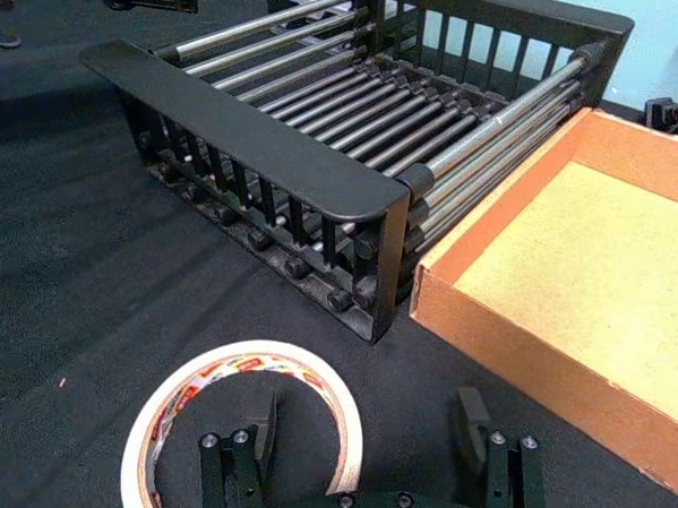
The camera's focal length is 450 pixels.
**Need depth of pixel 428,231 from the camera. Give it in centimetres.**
21.1 cm

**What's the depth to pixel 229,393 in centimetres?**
19.8 cm

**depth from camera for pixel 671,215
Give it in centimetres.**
27.7 cm

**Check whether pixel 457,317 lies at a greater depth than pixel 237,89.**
no

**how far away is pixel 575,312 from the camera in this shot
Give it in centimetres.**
22.2 cm

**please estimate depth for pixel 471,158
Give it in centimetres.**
21.6 cm

